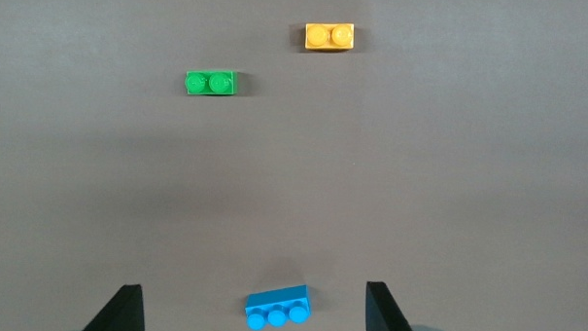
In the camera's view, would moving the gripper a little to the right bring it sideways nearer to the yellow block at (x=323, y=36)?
Yes.
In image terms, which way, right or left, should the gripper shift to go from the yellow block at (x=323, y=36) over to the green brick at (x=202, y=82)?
Left.
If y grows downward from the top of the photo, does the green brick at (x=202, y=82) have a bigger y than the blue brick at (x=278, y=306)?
No.
